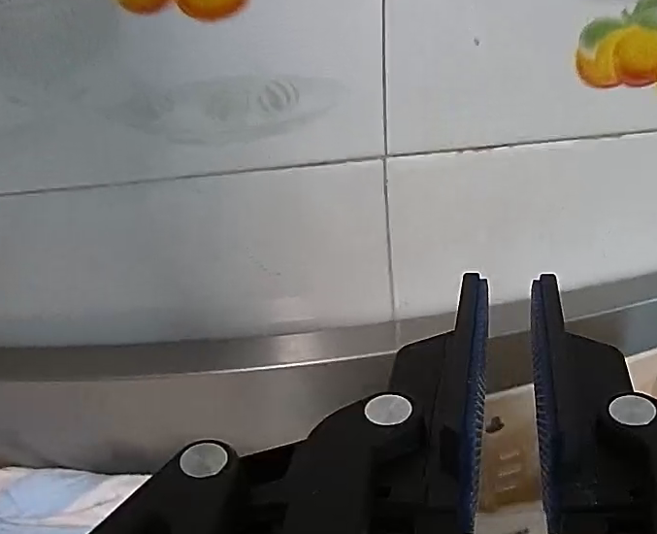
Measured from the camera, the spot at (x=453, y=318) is 36.3 cm away.
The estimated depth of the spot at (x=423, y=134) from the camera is 29.3 cm.
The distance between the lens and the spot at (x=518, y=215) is 32.8 cm.
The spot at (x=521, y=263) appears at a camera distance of 34.9 cm.
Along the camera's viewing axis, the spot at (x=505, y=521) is 23.2 cm out.
